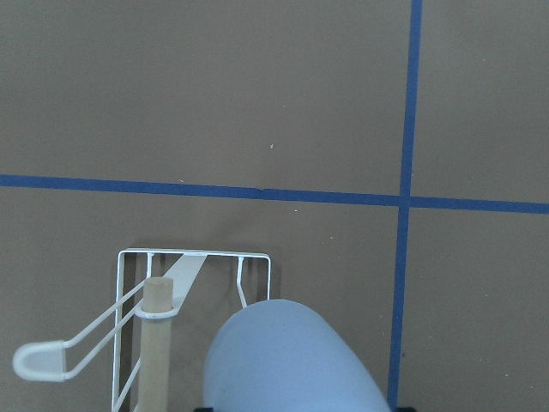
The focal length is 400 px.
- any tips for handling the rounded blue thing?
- Hold it gently, don't squeeze hard
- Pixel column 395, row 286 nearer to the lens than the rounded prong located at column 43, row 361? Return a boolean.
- false
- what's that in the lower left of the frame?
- It's a white wire rack with a wooden dowel on it.
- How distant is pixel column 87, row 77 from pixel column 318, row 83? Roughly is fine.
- approximately 203 millimetres
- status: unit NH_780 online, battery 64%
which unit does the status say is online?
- NH_780
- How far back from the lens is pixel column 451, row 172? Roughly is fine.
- approximately 371 millimetres
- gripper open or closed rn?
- Partly open, jaws either side of a blue object
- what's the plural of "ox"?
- Oxen
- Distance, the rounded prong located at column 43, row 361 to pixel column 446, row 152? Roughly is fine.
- approximately 349 millimetres
